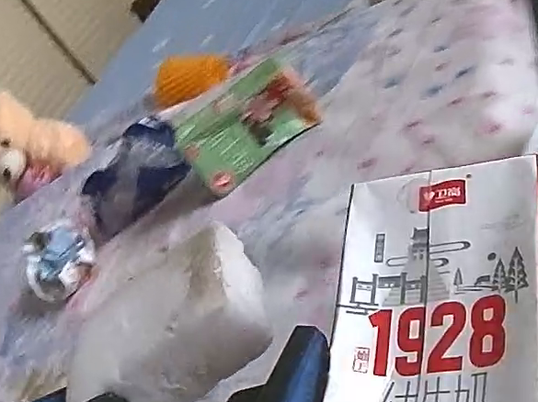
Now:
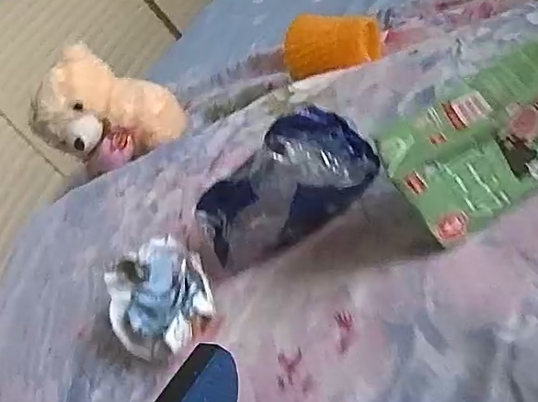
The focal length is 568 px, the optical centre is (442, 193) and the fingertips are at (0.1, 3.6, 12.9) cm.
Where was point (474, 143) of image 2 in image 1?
[225, 124]
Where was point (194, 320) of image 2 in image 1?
[80, 267]
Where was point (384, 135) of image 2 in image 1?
[179, 126]
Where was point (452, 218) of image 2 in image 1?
[223, 175]
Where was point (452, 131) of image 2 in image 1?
[213, 118]
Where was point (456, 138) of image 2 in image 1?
[214, 121]
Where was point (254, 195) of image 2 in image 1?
[115, 177]
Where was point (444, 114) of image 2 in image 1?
[212, 109]
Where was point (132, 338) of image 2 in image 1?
[42, 287]
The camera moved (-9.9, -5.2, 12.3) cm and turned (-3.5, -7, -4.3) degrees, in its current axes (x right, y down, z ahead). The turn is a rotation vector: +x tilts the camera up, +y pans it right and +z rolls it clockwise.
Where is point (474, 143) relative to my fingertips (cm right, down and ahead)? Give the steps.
Same point in image 1: (225, 124)
Lens distortion: too large to triangulate
Depth ≈ 21.2 cm
Right of the camera = (x - centre x) · depth / focal length = (474 - 442) · 21.2 / 568 = 1.2 cm
Down from the camera = (y - centre y) · depth / focal length = (143 - 193) · 21.2 / 568 = -1.9 cm
From the fingertips = (right, down, depth) - fingertips = (1.2, -1.9, 21.2) - (0.1, 3.6, 12.9) = (1.1, -5.5, 8.3) cm
Would the fingertips close on that exact spot? no
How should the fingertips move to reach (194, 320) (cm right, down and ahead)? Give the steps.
Same point in image 1: (80, 267)
Lens distortion: large, but it has little effect on this depth
With the camera's turn undone = (80, 267) rotated by (3.5, 7, 4.3) degrees = (169, 205)
Shift in y = 205 - 320 = -115 px
Pixels from centre = 205 - 193 = 12 px
Depth = (focal length · move down - pixels from centre · move ahead) / shift = (568 · (-5.2) - 12 · 12.3) / (-115) = (-2953.6 - 147.6) / (-115) = -3101.2 / (-115) = 27.0 cm
Right of the camera ≈ -12.9 cm
Down from the camera ≈ 6.6 cm
From the fingertips = (right, down, depth) - fingertips = (-12.9, 6.6, 27.0) - (0.1, 3.6, 12.9) = (-13.0, 3.0, 14.1) cm
Would the fingertips close on that exact spot? no
